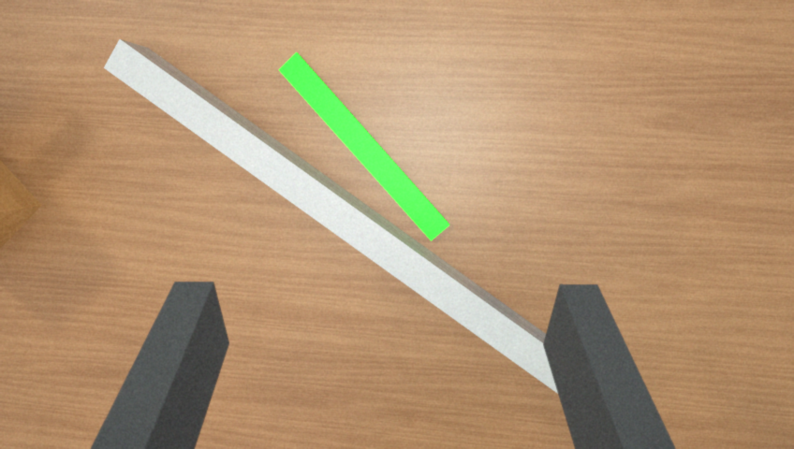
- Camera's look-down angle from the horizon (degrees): 79°
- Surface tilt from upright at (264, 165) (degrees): 90°
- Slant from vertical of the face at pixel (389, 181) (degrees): 90°
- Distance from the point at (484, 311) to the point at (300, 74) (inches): 6 inches
